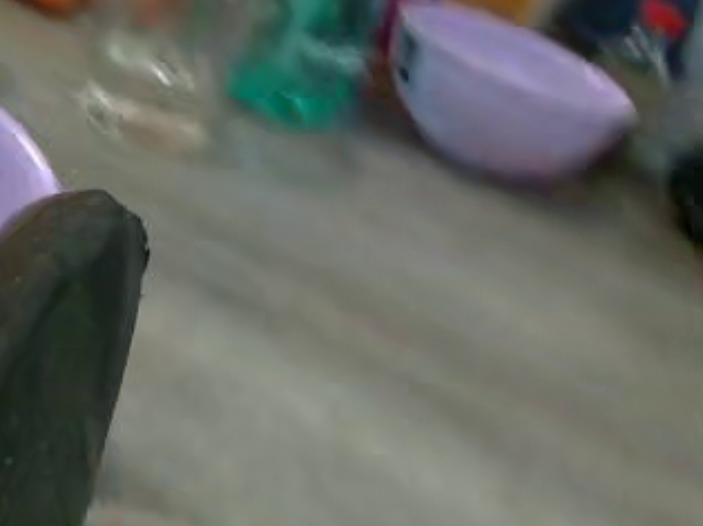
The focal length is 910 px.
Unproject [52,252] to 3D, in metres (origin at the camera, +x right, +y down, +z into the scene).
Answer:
(-0.026, -0.001, 0.077)

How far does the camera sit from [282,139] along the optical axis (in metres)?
0.436

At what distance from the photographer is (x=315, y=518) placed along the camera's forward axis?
0.233 m

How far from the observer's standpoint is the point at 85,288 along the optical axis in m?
0.079

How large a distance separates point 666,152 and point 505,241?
20.9 cm

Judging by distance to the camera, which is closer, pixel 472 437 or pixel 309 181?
pixel 472 437

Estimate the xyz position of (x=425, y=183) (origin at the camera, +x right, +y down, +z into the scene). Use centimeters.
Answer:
(3.7, -4.0, 45.5)

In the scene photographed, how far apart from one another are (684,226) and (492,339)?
0.246 metres

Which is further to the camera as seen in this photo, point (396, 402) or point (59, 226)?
point (396, 402)

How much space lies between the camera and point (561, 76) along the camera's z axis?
529mm

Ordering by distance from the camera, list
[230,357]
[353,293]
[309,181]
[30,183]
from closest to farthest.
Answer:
1. [30,183]
2. [230,357]
3. [353,293]
4. [309,181]

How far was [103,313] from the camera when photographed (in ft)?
0.280

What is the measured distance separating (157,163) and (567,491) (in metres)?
0.203

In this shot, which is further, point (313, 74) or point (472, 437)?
point (313, 74)

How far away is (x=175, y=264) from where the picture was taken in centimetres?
30.9

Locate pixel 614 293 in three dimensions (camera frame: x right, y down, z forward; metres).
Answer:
(0.122, 0.013, 0.423)

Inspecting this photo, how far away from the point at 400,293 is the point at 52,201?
26.4 centimetres

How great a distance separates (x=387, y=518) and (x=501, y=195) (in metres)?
0.264

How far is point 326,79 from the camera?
0.446 metres

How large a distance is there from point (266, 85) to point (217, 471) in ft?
0.806

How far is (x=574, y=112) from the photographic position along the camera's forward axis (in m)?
0.451

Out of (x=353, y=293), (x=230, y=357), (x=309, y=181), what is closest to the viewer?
(x=230, y=357)

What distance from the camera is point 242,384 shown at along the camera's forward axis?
0.876ft
